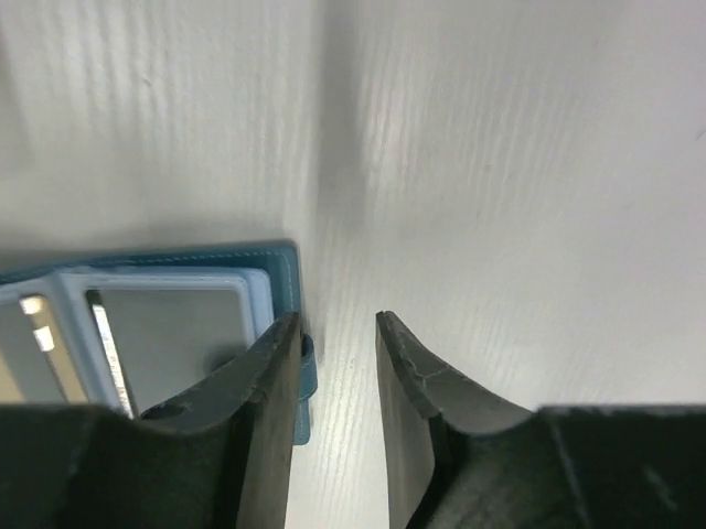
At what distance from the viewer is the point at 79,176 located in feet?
0.49

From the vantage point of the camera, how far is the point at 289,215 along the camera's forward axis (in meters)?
0.17

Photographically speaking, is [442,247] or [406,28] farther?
[442,247]

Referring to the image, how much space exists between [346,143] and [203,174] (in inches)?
1.89

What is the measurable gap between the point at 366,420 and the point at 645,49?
0.18 meters

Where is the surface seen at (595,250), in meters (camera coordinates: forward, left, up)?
(0.190, -0.095, 0.005)

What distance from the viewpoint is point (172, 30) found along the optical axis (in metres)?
0.13

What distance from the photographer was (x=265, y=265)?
0.17m

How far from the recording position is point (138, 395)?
182mm

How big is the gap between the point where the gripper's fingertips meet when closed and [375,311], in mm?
44

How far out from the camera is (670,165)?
174mm

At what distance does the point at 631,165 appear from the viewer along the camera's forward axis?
172 millimetres

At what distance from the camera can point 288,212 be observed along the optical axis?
6.49 inches

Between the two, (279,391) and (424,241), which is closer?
(279,391)

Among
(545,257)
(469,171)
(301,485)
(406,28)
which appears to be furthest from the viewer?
(301,485)

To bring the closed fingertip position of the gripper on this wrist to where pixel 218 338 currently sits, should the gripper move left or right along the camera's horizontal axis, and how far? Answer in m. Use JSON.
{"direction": "left", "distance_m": 0.044}

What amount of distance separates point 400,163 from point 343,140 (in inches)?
0.84

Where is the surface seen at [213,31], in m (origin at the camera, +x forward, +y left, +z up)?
(0.134, 0.040, 0.066)

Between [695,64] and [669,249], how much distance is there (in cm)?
7.2

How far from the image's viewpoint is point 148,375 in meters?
0.18

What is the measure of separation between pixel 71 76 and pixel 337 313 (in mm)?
119

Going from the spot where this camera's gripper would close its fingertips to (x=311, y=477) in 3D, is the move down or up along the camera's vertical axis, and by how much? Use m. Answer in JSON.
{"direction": "down", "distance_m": 0.091}

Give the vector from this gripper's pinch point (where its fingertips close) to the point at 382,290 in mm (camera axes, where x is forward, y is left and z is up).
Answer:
(37, -16, 7)

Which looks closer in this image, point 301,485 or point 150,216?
point 150,216

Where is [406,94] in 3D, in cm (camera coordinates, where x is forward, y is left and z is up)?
(15.0, -1.7, 5.3)

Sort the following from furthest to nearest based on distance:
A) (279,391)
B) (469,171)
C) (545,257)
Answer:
(545,257) → (469,171) → (279,391)

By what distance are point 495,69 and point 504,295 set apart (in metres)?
0.09
